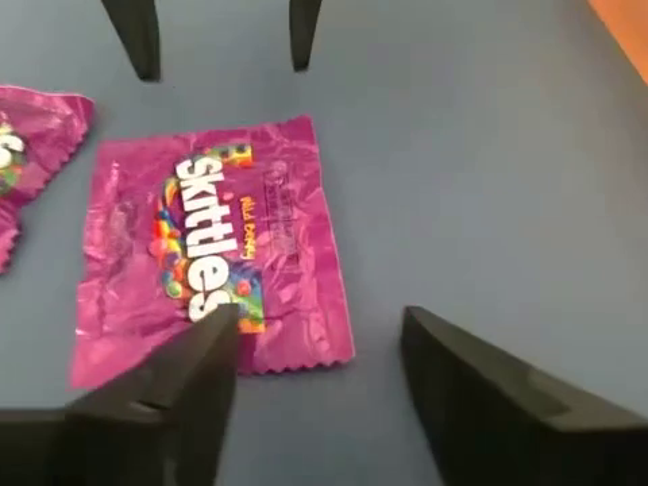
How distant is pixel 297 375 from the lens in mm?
109

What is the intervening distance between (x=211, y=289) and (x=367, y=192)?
5.6 cm

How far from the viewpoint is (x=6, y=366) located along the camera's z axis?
0.348 feet

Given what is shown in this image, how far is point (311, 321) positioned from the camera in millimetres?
113

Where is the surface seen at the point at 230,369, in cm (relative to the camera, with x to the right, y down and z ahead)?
(-2.0, 2.6, 9.0)

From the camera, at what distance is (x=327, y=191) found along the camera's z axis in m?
0.136

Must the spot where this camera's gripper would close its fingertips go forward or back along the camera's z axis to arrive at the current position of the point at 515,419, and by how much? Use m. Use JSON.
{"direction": "back", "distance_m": 0.043}

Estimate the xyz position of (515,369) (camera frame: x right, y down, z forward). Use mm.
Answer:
(32, 21, 76)

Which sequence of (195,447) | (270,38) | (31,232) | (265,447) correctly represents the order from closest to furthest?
1. (195,447)
2. (265,447)
3. (31,232)
4. (270,38)

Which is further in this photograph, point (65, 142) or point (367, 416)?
point (65, 142)

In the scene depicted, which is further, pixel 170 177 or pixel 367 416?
pixel 170 177

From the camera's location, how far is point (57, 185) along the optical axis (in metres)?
0.133

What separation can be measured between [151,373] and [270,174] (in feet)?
0.263

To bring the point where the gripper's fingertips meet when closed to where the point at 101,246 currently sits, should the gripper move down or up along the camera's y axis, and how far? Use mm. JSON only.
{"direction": "up", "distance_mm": 18}

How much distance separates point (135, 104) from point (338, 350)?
11.1cm

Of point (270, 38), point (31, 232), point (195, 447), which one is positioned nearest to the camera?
point (195, 447)

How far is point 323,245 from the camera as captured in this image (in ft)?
0.405

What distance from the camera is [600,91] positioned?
160 mm

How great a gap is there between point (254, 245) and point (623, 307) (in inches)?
3.88

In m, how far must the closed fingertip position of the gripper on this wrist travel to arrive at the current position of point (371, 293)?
0.017

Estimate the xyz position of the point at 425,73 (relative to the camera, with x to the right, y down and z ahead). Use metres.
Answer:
(0.036, -0.061, 0.162)

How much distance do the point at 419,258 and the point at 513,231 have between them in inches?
1.16

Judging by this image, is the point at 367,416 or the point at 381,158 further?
the point at 381,158

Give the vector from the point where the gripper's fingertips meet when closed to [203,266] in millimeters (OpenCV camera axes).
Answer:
(-34, -12, 9)

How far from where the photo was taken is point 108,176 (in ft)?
0.440

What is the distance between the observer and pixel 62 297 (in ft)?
0.379
